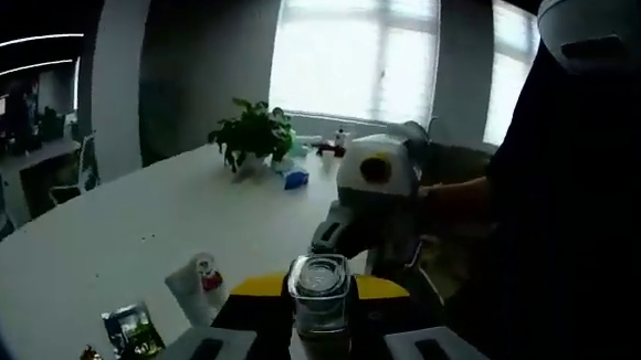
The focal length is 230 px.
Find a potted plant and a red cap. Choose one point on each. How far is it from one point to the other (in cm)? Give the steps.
Potted plant: at (252, 134), depth ≈ 101.2 cm
Red cap: at (214, 281), depth ≈ 30.8 cm
Gap in the image plane ≈ 35.9 cm
Depth gap = 101.2 − 30.8 = 70.4 cm
Straight-line distance = √(gap in the image plane² + depth gap²) = √(35.9² + 70.4²) = 79.0 cm
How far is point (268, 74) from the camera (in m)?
2.480
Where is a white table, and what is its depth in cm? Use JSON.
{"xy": [128, 236], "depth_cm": 50.6}
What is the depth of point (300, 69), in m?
2.436
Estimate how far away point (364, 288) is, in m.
0.088
